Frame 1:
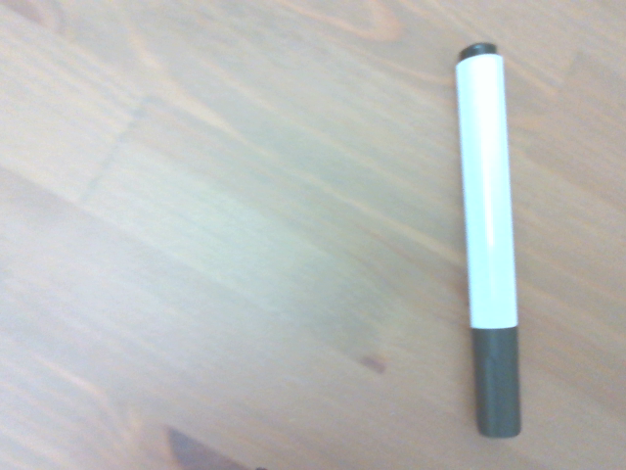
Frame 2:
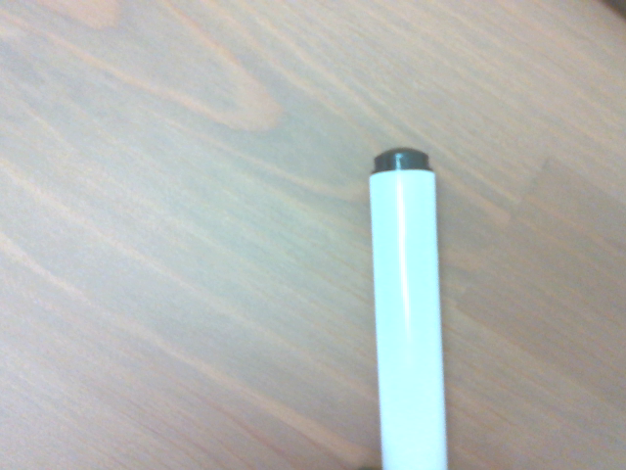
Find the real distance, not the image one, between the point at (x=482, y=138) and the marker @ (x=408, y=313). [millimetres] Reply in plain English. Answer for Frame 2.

roughly 48 millimeters

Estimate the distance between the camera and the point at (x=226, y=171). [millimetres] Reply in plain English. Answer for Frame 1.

201 millimeters.

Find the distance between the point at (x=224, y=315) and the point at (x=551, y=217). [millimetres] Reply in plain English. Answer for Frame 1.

Looks like 120 millimeters.

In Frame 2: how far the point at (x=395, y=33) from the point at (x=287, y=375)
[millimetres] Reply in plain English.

~87 millimeters

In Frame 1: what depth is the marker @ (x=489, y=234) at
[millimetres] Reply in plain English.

Its depth is about 197 millimeters.

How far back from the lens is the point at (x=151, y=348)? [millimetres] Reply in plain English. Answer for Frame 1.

Around 192 millimeters.

